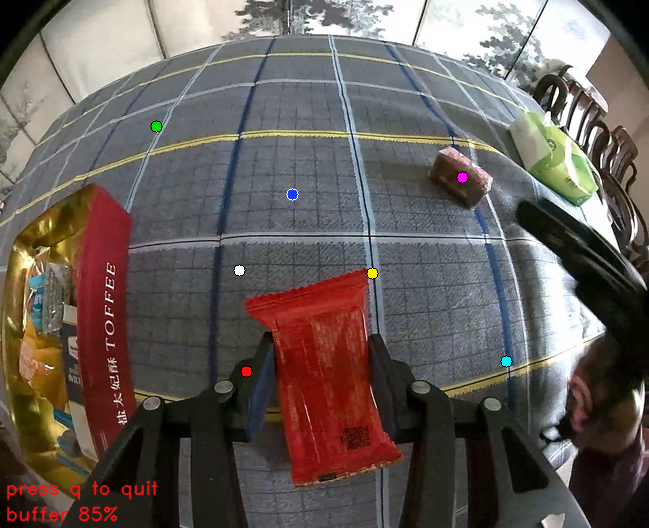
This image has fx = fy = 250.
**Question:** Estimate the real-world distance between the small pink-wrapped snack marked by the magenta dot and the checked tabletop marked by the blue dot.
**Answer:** 14.0 cm

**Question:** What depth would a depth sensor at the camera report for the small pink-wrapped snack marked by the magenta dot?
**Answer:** 17.0 cm

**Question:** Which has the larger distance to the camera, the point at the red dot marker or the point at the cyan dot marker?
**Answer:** the point at the cyan dot marker

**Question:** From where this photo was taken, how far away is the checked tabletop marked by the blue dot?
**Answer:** 18.0 cm

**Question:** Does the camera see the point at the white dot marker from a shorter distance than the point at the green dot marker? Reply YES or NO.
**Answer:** YES

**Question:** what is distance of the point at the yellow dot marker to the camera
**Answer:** 16.4 cm

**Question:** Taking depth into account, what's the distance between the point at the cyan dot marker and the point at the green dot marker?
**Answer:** 42.1 cm

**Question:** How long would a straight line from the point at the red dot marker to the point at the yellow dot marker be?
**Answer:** 10.6 cm

